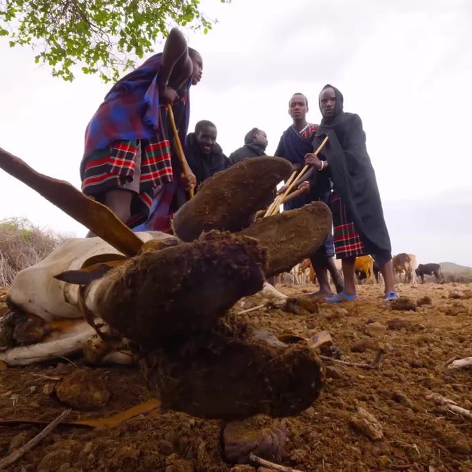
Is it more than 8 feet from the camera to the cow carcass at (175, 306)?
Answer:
No.
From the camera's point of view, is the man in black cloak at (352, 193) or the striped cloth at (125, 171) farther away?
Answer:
The man in black cloak.
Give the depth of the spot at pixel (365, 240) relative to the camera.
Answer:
13.6 feet.
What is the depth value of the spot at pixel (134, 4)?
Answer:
16.3 feet.
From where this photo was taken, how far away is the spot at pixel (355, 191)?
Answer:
13.8 feet.
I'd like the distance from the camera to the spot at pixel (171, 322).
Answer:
3.9 feet.
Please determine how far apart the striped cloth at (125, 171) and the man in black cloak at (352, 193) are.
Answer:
7.0 feet.
